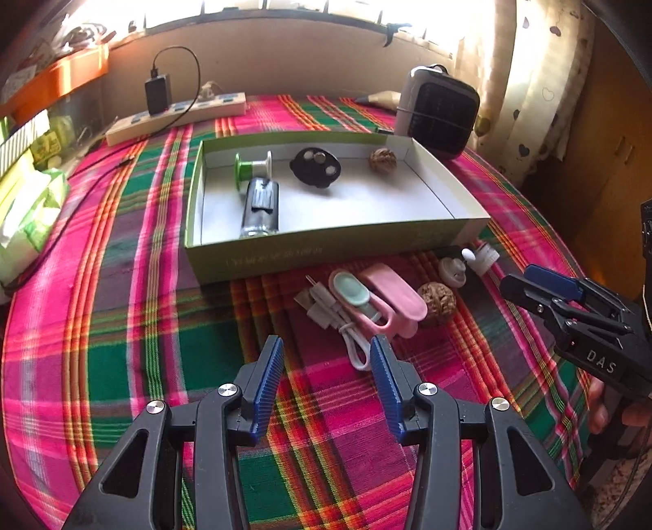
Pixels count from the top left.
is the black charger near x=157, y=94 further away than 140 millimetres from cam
yes
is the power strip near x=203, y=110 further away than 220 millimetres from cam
yes
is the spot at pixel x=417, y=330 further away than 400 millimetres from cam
no
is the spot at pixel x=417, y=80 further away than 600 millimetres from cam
no
